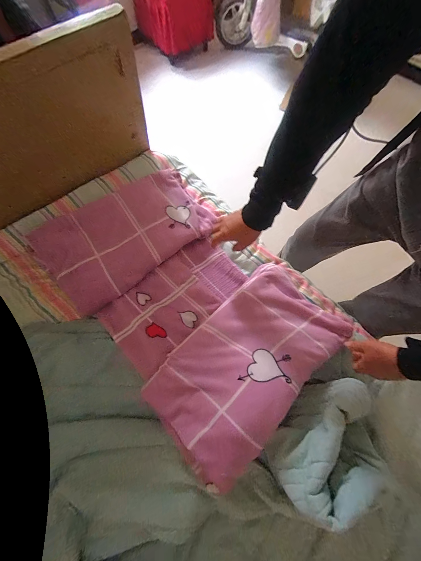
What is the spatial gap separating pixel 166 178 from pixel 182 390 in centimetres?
62.1

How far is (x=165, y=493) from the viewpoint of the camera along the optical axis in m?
0.46

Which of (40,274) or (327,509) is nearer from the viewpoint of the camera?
(327,509)

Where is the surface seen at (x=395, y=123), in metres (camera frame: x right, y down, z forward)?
(0.424, -0.360, 0.504)

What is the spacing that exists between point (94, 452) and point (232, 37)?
2.83 meters

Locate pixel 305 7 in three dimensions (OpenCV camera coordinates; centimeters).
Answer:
(70.8, -204.5, 164.8)

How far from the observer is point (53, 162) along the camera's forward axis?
631 millimetres

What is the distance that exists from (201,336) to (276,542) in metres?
0.46

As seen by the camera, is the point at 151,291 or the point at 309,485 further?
the point at 151,291

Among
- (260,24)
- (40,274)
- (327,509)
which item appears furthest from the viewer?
(260,24)

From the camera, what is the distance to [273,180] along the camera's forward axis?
394 millimetres

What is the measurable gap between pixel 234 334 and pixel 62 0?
6.696ft

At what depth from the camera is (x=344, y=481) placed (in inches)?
15.88

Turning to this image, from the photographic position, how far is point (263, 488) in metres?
0.47

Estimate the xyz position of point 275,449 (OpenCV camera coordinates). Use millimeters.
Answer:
(136, 351, 457)

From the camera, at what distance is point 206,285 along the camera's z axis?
0.65 metres

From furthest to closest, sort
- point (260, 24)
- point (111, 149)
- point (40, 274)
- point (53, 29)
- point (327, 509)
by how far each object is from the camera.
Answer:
1. point (260, 24)
2. point (111, 149)
3. point (40, 274)
4. point (53, 29)
5. point (327, 509)

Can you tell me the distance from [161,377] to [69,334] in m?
0.28

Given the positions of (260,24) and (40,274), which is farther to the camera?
(260,24)

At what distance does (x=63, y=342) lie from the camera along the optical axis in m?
0.56

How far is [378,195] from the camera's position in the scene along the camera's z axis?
0.50 metres

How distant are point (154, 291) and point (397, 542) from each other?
0.79 meters

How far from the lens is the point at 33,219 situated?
627mm
